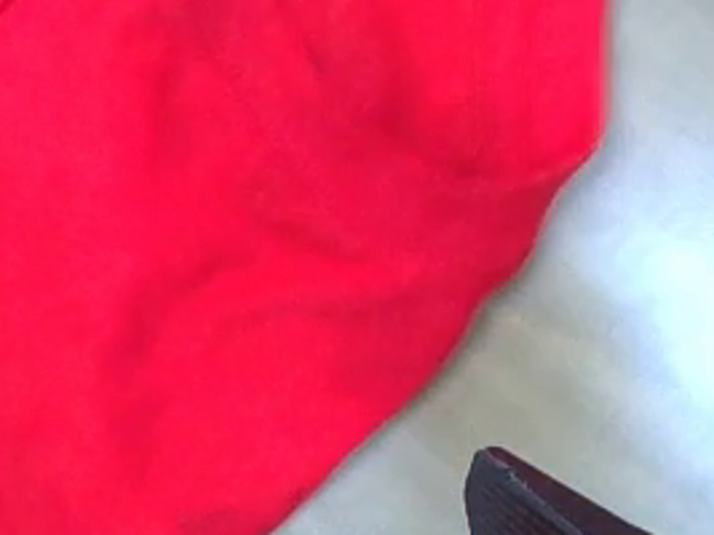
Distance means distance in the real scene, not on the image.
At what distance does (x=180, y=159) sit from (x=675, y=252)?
0.116m

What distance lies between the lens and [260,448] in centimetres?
25.6

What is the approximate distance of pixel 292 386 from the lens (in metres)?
0.255

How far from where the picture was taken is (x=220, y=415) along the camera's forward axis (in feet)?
0.846

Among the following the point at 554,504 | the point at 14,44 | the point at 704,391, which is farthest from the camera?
the point at 14,44

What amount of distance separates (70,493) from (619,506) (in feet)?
0.442

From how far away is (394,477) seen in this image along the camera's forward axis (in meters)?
0.254

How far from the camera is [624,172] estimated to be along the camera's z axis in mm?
246

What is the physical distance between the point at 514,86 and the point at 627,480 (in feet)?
0.303

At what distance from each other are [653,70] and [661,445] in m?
0.083

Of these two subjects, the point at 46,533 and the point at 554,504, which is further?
the point at 46,533

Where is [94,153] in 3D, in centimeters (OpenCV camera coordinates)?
(-6.6, -2.9, 26.2)

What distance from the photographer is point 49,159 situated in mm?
264

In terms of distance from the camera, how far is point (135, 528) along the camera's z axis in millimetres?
261

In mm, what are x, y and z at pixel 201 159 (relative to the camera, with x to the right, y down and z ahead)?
(-38, -26, 257)

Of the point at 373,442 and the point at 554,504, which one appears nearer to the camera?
the point at 554,504

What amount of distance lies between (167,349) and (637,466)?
0.114 m

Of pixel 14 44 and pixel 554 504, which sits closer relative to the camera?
pixel 554 504

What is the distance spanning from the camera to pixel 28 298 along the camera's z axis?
265 mm

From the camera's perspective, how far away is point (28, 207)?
26.5cm

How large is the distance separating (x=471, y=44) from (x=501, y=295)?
0.057 meters

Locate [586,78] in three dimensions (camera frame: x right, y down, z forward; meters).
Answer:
(0.050, -0.041, 0.244)

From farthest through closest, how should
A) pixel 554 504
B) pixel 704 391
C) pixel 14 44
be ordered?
pixel 14 44
pixel 704 391
pixel 554 504
